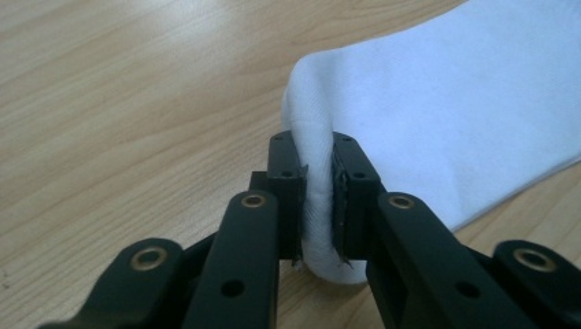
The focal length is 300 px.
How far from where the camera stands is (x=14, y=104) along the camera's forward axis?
135mm

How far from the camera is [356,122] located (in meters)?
0.11

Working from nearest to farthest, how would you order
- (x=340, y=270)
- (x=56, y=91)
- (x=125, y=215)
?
(x=340, y=270), (x=125, y=215), (x=56, y=91)

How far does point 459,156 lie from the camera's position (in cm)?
10.1

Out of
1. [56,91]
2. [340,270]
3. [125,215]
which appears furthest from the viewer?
[56,91]

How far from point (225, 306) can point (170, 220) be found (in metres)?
0.07

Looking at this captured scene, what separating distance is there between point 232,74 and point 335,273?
0.323 ft

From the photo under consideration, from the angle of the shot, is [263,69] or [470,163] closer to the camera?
[470,163]

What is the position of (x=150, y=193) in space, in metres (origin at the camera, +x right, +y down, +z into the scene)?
(-0.055, 0.011, 0.117)

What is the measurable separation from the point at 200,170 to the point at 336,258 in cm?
6.5

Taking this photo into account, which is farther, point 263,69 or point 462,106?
point 263,69

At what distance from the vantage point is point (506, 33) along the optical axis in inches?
4.82

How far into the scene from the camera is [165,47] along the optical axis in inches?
5.81

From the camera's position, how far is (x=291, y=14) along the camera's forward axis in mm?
155

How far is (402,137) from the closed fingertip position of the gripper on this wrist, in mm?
32

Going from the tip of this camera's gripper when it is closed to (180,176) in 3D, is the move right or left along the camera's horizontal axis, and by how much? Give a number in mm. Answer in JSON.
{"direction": "left", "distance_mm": 54}

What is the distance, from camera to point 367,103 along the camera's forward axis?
0.356 feet

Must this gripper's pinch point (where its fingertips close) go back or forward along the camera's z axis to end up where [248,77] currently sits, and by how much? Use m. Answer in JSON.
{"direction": "forward", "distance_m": 0.027}

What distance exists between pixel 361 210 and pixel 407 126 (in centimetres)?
4.4

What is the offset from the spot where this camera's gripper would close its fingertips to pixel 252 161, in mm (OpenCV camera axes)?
(-25, -3, 10)

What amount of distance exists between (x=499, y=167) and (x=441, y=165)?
20mm

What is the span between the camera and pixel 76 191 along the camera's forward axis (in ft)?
0.39

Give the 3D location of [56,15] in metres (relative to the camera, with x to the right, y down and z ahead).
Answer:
(-0.125, -0.080, 0.158)

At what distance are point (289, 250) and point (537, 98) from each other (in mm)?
107

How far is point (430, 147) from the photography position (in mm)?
102

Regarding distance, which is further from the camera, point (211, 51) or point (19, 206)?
point (211, 51)

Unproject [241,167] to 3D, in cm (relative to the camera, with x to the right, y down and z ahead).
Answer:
(-2.0, 0.1, 12.0)
